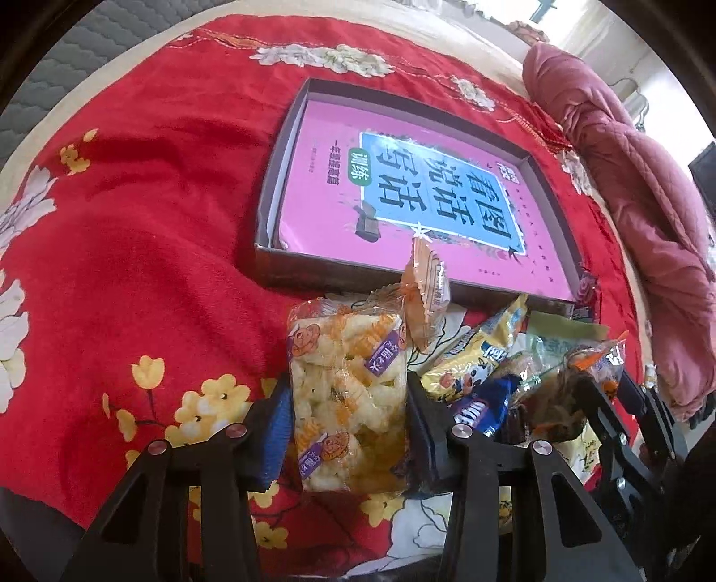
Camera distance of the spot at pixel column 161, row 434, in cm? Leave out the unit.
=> 10.1
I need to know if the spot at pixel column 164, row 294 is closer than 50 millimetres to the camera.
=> no
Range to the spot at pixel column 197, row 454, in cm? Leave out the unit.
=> 6.7
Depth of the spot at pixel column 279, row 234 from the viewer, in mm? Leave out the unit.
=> 162
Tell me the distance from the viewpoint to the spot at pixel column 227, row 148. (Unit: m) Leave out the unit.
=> 0.177
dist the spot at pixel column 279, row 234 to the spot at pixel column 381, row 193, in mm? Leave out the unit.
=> 92
